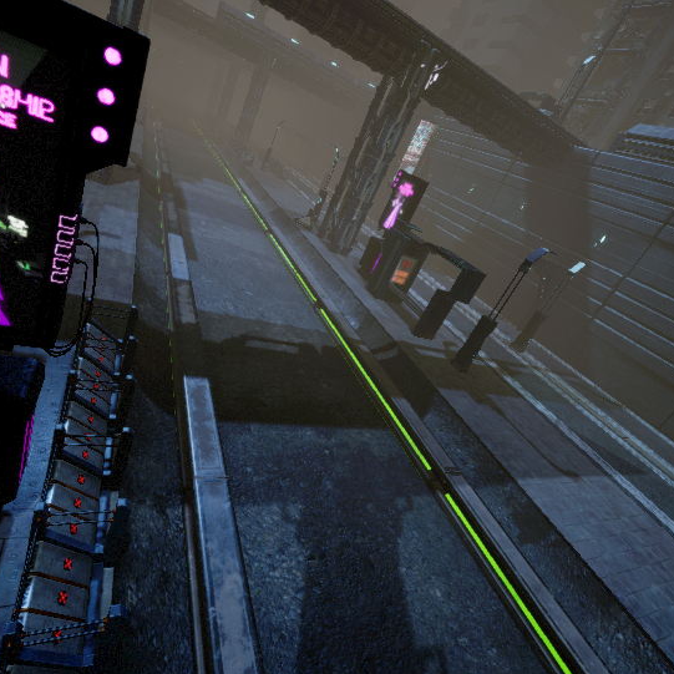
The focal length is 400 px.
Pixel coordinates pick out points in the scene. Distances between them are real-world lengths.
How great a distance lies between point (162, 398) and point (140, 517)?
135 inches

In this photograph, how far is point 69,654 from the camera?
4.16 m

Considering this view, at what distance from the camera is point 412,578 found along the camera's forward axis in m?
8.70

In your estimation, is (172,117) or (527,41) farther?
(172,117)

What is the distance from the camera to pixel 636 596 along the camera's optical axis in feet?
31.4

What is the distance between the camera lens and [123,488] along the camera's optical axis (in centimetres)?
665

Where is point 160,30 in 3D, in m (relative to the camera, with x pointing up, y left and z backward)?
(54.41, 31.39, -66.78)

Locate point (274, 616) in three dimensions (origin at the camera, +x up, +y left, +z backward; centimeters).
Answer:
(-465, 106, -689)

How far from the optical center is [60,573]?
182 inches

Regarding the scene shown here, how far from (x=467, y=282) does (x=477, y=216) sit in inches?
750

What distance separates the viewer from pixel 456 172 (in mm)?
35677

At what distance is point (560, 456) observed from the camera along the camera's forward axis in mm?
13960

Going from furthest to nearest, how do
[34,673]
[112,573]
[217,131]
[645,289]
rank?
[217,131] → [645,289] → [112,573] → [34,673]

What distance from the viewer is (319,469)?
1020cm

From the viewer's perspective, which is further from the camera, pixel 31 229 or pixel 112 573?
pixel 112 573

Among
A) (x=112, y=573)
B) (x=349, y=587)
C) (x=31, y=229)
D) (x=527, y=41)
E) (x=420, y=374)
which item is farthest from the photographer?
(x=527, y=41)

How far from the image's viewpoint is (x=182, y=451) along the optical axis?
28.1 ft

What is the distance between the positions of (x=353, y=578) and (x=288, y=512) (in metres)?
1.79

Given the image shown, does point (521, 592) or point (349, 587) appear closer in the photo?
point (349, 587)

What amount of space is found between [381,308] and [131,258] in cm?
1125

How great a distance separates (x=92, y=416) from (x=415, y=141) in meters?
42.6

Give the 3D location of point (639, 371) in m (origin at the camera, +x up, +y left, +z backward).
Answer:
(-1.80, -16.26, -22.23)

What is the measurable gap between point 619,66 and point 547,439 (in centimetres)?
4167
